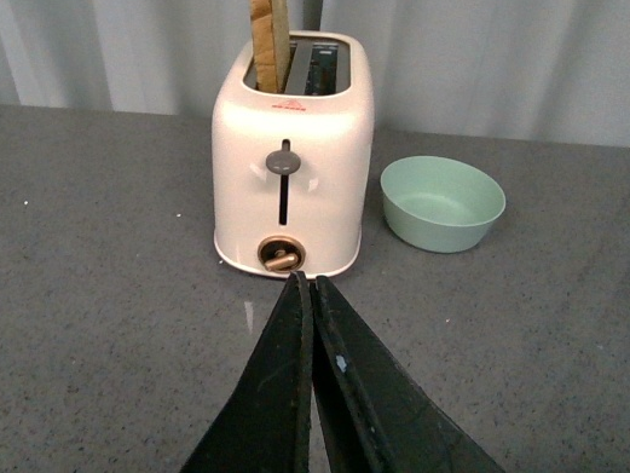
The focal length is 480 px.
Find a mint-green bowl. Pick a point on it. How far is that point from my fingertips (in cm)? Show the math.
Where the fingertips would meet: pixel (304, 291), depth ≈ 10.2 cm
Mint-green bowl: pixel (443, 205), depth ≈ 52.9 cm
Ahead = object depth - fingertip depth = 52.9 - 10.2 = 42.7 cm
Right of the fingertips ≈ 19.0 cm
Down from the fingertips ≈ -0.4 cm
Distance = √(ahead² + right² + down²) = √(42.7² + 19.0² + (-0.4)²) = 46.7 cm
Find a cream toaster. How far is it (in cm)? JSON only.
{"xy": [293, 184], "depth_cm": 35.8}
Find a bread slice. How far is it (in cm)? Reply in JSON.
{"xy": [269, 27], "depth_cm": 38.4}
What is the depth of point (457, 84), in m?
0.641
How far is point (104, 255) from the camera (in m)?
0.461
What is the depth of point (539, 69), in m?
0.614
